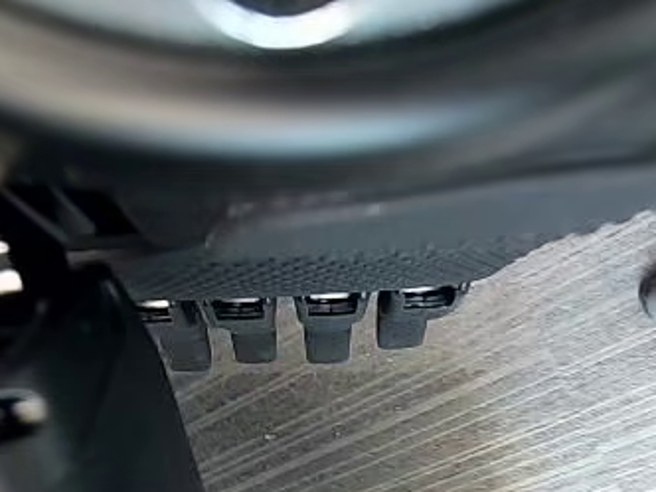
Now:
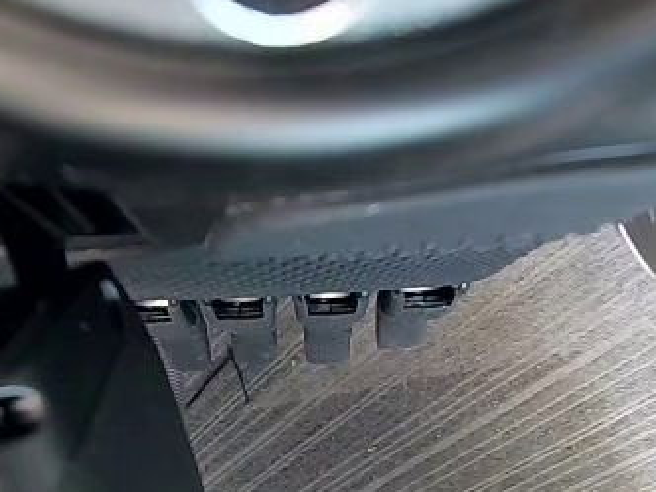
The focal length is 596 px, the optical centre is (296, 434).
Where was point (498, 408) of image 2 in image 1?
[400, 414]
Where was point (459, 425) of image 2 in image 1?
[360, 426]
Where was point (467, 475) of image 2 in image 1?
[357, 479]
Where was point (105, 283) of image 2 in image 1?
on the gripper
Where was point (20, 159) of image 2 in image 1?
on the gripper
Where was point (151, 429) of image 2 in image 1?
on the gripper
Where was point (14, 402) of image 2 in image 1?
on the gripper
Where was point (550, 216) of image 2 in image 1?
on the gripper
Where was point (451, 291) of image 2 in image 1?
on the gripper
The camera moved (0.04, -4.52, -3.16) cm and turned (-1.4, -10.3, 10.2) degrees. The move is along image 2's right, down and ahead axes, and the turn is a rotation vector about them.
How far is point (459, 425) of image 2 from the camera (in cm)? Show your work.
Same point in image 1: (360, 426)
Lens distortion: small
Without the rotation = (360, 426) rotated by (1.4, 10.3, -10.2) degrees = (467, 390)
Parallax in y = 390 - 425 = -35 px
Pixels from centre = 390 - 434 = -44 px
Depth = (focal length * move down - pixels from centre * move ahead) / parallax = (596 * (-4.52) - (-44) * (-3.16)) / (-35) = (-2693.92 - 139.04) / (-35) = -2832.96 / (-35) = 80.9 cm
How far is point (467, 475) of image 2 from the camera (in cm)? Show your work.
Same point in image 1: (357, 479)
Lens distortion: small
Without the rotation = (357, 479) rotated by (1.4, 10.3, -10.2) degrees = (474, 444)
Parallax in y = 444 - 475 = -31 px
Pixels from centre = 444 - 434 = 10 px
Depth = (focal length * move down - pixels from centre * move ahead) / parallax = (596 * (-4.52) - 10 * (-3.16)) / (-31) = (-2693.92 - (-31.6)) / (-31) = -2662.32 / (-31) = 85.9 cm
